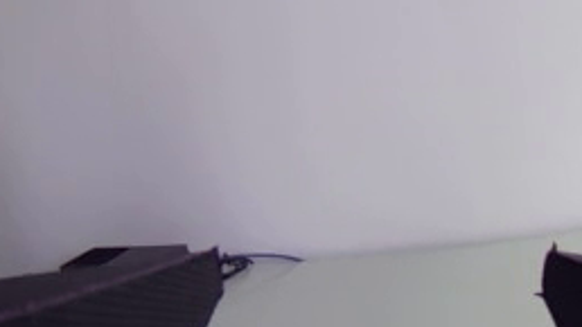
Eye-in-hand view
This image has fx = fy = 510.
**Question:** I need to know: is the spot at pixel <438, 274> nearer the camera than the spot at pixel <120, 274> is? Return a boolean.
**Answer:** false

**Question:** What's the distance to the spot at pixel <283, 134> from the camera position?
**Answer:** 844 millimeters

**Question:** Quick check: how far is the spot at pixel <120, 276> from the spot at pixel <95, 93>?
**Answer:** 936 millimeters

